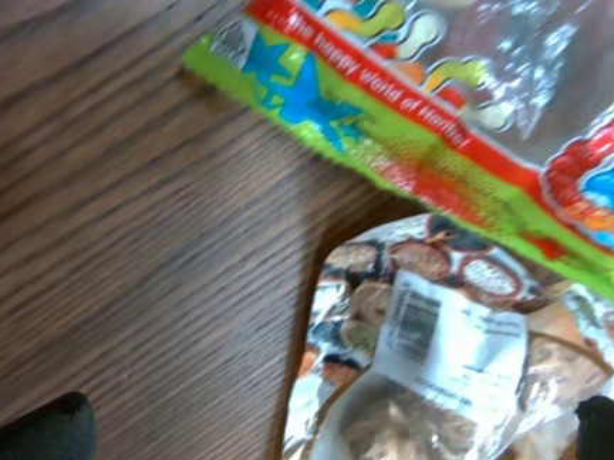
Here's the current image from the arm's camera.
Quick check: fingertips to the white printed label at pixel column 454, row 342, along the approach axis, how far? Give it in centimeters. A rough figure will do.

Counting only the direction the gripper points, the white printed label at pixel column 454, row 342 is ahead of the jaw tips by 5 centimeters.

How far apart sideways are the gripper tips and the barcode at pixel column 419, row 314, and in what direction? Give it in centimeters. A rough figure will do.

The lateral shift required before the jaws line up with the barcode at pixel column 419, row 314 is 3 centimeters right.

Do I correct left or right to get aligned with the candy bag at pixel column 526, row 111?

In this image, the candy bag at pixel column 526, row 111 sits on the gripper's right.

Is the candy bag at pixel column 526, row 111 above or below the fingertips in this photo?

In the photo, the candy bag at pixel column 526, row 111 is above the fingertips.

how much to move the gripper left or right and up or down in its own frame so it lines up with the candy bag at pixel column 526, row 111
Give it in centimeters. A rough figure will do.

To line the gripper up with the candy bag at pixel column 526, row 111 in its own frame, it should move 5 centimeters right and 6 centimeters up.

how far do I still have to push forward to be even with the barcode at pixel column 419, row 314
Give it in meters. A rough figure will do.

Counting only the direction the gripper points, the barcode at pixel column 419, row 314 is ahead of the jaw tips by 0.06 meters.

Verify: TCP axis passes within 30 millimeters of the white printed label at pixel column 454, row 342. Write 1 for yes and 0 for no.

0

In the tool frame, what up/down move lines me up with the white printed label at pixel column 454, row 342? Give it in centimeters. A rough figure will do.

The gripper's vertical error to the white printed label at pixel column 454, row 342, expressed in its own frame, is 2 centimeters down.

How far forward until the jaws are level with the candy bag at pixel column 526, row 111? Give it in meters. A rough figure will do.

The remaining forward travel before the fingers are even with the candy bag at pixel column 526, row 111 is 0.04 meters.

